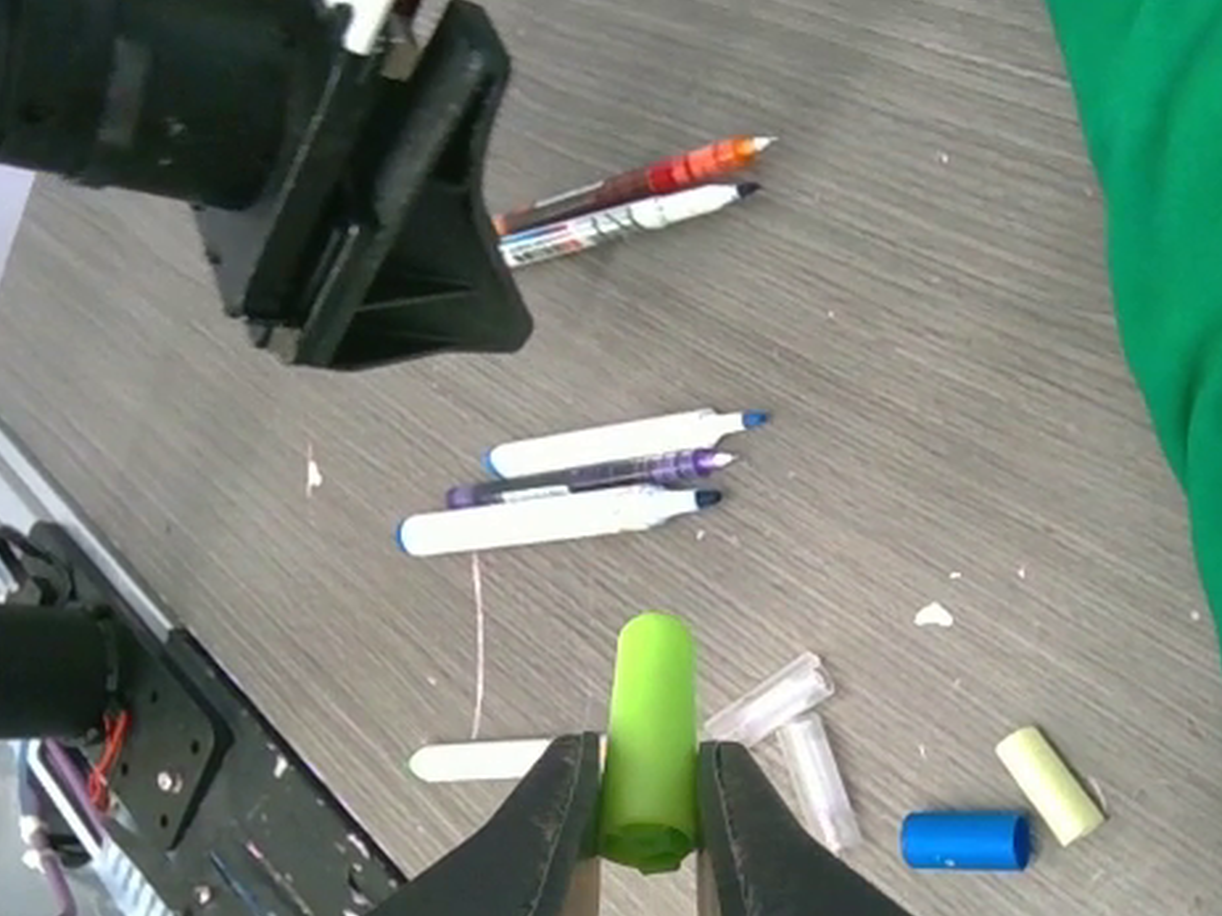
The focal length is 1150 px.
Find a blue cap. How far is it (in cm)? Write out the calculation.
Pixel: (948, 840)
Edge pixels: (901, 840), (1030, 840)
Size in pixels = 1030 - 901 = 129 px
Real size ≈ 3.3 cm
Distance = focal length × real size / size in pixels = 1150 × 3.3 / 129 = 29.4 cm
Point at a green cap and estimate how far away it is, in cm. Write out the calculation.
Pixel: (645, 838)
Edge pixels: (608, 743), (695, 743)
Size in pixels = 695 - 608 = 87 px
Real size ≈ 1.1 cm
Distance = focal length × real size / size in pixels = 1150 × 1.1 / 87 = 14.5 cm
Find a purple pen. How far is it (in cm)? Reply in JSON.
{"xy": [669, 468], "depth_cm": 36.2}
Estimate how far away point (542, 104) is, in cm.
41.4
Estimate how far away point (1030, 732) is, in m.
0.29
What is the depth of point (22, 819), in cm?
58.2
